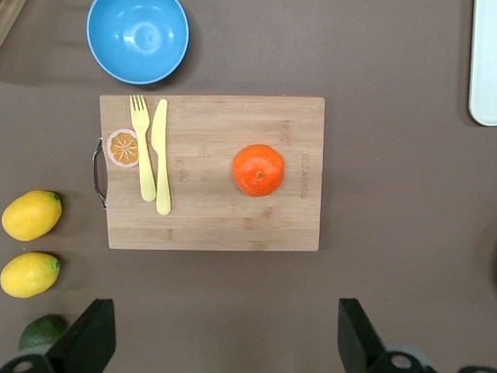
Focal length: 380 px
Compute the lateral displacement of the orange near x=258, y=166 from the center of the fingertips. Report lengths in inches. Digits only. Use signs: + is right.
0.8
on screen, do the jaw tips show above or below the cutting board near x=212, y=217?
below
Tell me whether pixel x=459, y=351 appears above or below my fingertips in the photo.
below
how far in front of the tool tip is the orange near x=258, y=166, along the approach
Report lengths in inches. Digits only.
13.8
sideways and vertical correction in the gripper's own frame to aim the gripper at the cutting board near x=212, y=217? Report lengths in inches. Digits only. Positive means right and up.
(-2.0, -2.3)
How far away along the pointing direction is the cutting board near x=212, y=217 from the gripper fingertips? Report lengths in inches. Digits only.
16.4
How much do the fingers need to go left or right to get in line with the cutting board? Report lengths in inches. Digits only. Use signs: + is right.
-2.0
